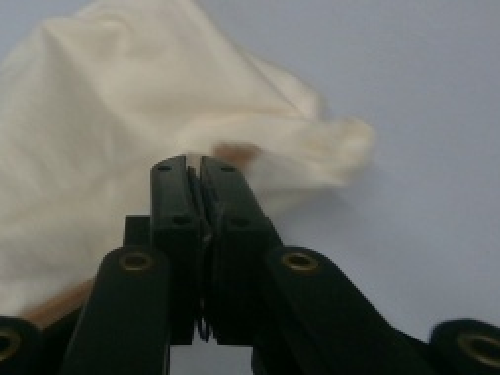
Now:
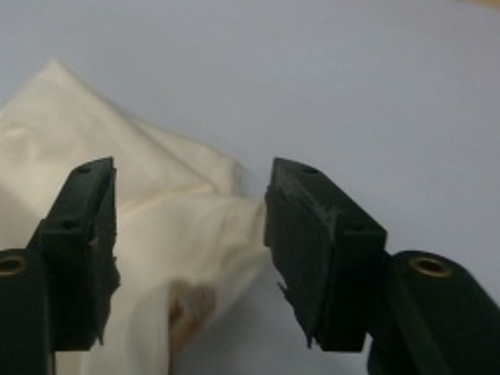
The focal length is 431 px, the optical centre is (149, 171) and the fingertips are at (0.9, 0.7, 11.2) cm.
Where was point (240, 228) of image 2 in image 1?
[322, 152]
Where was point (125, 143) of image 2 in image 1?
[219, 54]
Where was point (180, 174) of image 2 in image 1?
[268, 96]
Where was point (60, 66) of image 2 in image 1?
out of view
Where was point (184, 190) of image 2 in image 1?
[270, 112]
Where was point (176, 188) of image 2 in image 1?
[263, 109]
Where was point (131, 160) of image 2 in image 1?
[222, 73]
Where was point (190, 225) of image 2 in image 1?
[274, 142]
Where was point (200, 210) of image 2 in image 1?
[283, 130]
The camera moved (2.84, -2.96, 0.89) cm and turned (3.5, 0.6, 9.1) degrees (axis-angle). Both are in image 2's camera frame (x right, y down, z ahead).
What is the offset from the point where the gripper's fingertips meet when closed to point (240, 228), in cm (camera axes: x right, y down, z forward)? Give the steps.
Same point in image 1: (322, 152)
Lens distortion: small
With the camera's turn undone = (322, 152) rotated by (-3.5, -0.6, -9.1) degrees = (313, 152)
Shift in y = 152 - 228 = -76 px
Pixels from centre = 152 - 171 = -19 px
Depth = (focal length * move down - pixels from centre * move ahead) / shift = (431 * (-2.96) - (-19) * 0.89) / (-76) = (-1275.76 - (-16.91)) / (-76) = -1258.85 / (-76) = 16.6 cm
Right of the camera = (x - centre x) * depth / focal length = (240 - 149) * 16.6 / 431 = 3.5 cm
Down from the camera = (y - centre y) * depth / focal length = (228 - 171) * 16.6 / 431 = 2.2 cm
From the fingertips = (right, down, depth) - fingertips = (3.5, 2.2, 16.6) - (0.9, 0.7, 11.2) = (2.6, 1.5, 5.4) cm
Between the fingers? no
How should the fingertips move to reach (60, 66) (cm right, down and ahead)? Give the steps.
Same point in image 1: out of view, so can't triangulate
Depth by eye: about 22.7 cm
Right of the camera = (x - centre x) * depth / focal length = (60 - 149) * 22.7 / 431 = -4.7 cm
Down from the camera = (y - centre y) * depth / focal length = (66 - 171) * 22.7 / 431 = -5.5 cm
From the fingertips = (right, down, depth) - fingertips = (-4.7, -5.5, 22.7) - (0.9, 0.7, 11.2) = (-5.6, -6.2, 11.5) cm
Between the fingers? no
